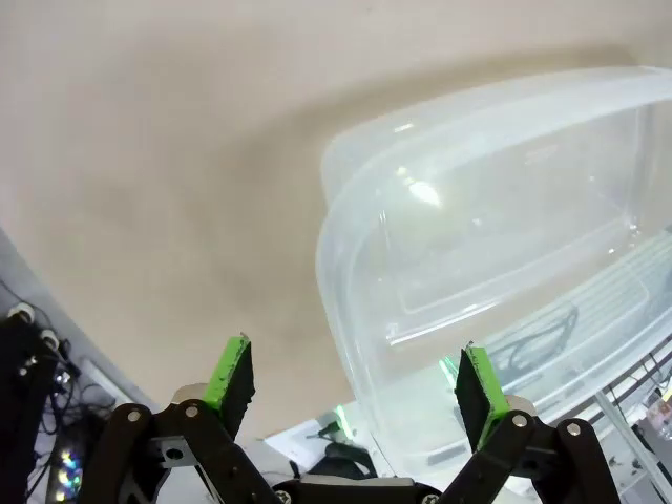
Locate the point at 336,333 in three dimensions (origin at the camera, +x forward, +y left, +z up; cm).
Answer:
(25.3, 0.0, -5.1)

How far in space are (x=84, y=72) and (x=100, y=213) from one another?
0.075 m

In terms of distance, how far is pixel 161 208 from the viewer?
18.4 cm

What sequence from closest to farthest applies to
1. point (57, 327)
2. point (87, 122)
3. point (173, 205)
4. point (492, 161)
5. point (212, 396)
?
1. point (212, 396)
2. point (87, 122)
3. point (173, 205)
4. point (492, 161)
5. point (57, 327)

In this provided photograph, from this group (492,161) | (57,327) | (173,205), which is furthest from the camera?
(57,327)

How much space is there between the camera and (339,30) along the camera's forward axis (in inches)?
6.27

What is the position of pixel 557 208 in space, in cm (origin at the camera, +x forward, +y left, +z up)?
(25.1, -16.6, 3.7)

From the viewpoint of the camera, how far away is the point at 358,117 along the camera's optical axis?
185 millimetres

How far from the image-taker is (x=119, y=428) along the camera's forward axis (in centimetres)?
8.4

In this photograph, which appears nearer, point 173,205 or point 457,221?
point 173,205

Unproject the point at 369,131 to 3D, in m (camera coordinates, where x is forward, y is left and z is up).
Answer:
(0.190, -0.017, 0.065)

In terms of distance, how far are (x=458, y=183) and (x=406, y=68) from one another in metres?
0.077

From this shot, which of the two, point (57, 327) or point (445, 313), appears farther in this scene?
point (57, 327)

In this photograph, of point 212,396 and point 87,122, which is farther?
point 87,122

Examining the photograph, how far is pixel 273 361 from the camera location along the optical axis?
26.1 cm

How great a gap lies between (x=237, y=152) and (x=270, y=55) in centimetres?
5.1

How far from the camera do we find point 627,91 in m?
0.210

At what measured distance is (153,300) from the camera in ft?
0.693

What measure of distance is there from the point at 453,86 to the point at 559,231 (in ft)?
0.508

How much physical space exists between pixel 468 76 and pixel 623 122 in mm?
158

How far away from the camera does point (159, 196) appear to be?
0.180 m

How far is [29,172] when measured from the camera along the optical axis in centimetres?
15.1

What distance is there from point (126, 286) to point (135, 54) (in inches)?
5.12
